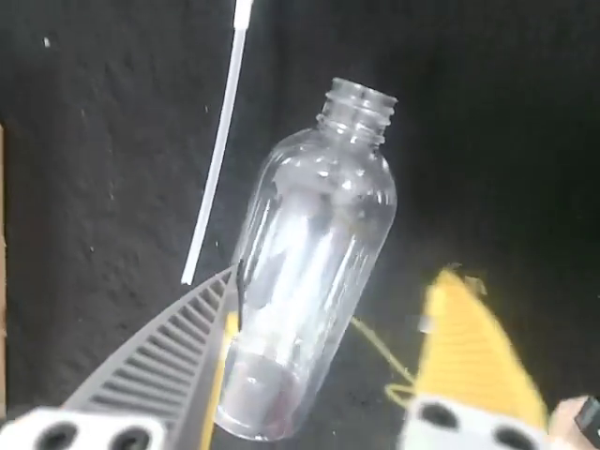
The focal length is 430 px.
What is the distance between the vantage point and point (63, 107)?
0.597 feet

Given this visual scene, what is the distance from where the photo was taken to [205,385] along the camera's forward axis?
0.304 feet

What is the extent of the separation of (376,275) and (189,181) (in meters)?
0.082

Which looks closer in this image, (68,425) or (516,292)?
(68,425)

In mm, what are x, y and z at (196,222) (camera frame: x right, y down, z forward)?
(-38, 1, 175)

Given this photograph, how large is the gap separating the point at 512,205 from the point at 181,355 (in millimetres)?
111

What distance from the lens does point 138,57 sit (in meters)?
0.166

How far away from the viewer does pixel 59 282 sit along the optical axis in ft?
0.663

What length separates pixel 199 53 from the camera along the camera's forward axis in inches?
6.23

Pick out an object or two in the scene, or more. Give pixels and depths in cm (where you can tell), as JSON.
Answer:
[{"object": "clear bottle", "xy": [314, 235]}, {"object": "white tube", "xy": [217, 141], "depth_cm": 16.4}]

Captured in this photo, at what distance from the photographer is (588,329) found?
141 mm

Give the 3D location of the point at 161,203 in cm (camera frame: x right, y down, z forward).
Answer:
(-5.3, -0.6, 17.8)

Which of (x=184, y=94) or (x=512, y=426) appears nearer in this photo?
(x=512, y=426)

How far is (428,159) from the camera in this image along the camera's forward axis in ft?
0.469

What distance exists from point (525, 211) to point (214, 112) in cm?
11.4

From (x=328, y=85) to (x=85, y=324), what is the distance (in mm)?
157

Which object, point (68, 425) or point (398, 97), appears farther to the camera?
point (398, 97)

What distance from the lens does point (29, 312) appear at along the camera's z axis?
0.696 ft
